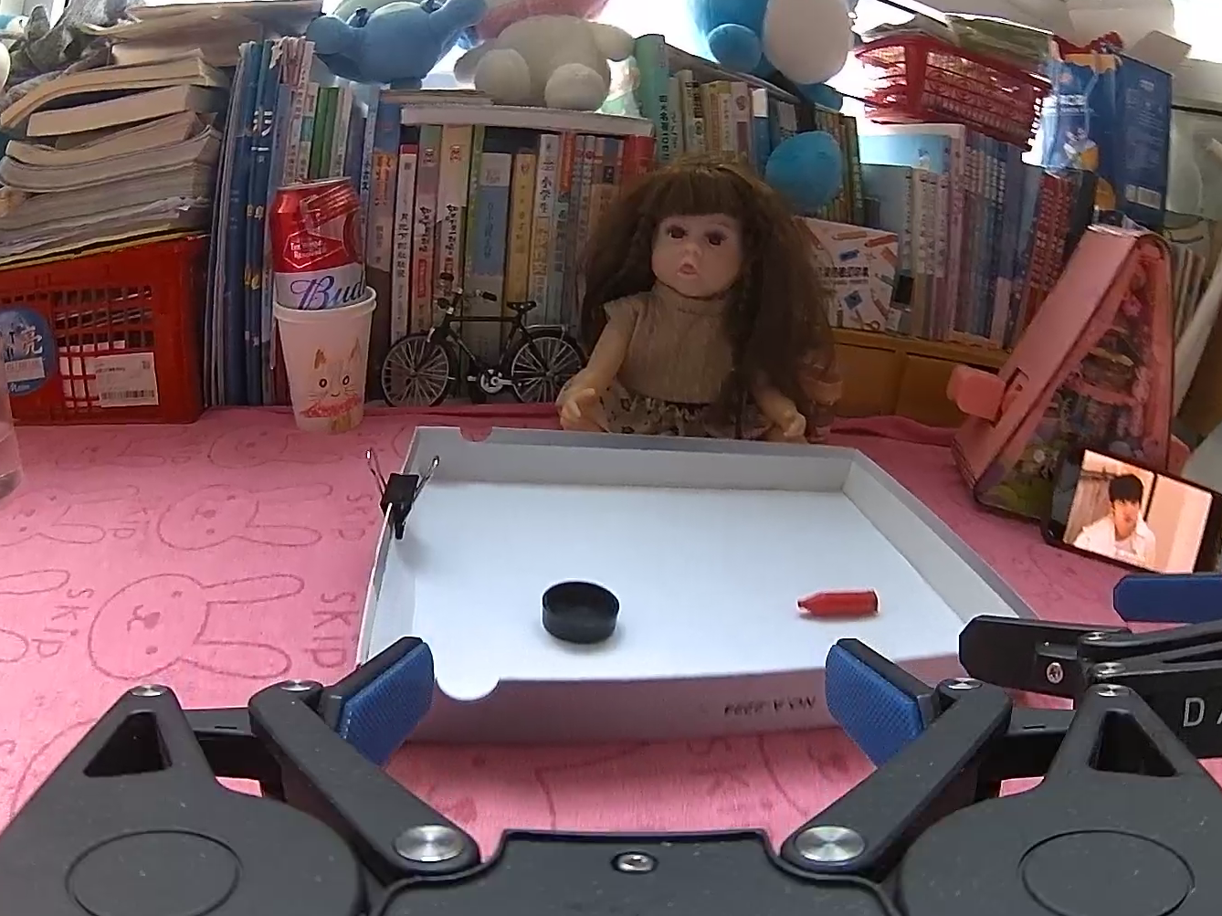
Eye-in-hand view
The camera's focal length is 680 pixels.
[request] To bring the red can at (316,266) to the middle of the view, should the viewport pan left or right?
[reply] left
[request] Sorting the round black cap at (580,613) and the red can at (316,266) by pixel x in descending order, which comes first, the red can at (316,266) or the round black cap at (580,613)?
[reply] the round black cap
[request] Suppose the lens is sharp at the distance of the model bicycle at (427,365). Is the black binder clip at (397,489) blurry from being behind the focus or in front of the focus?
[reply] in front of the focus
[request] If you could just squeeze the round black cap at (580,613) through an opening, would the red can at (316,266) make it through that same opening?
[reply] no
[request] To spot the model bicycle at (427,365) near the beginning of an edge-to-edge sweep of the photo, should the sweep begin at the right or left edge?
[reply] left
[request] Would it be wrong to say the model bicycle at (427,365) is in the right half of the picture?
[reply] yes
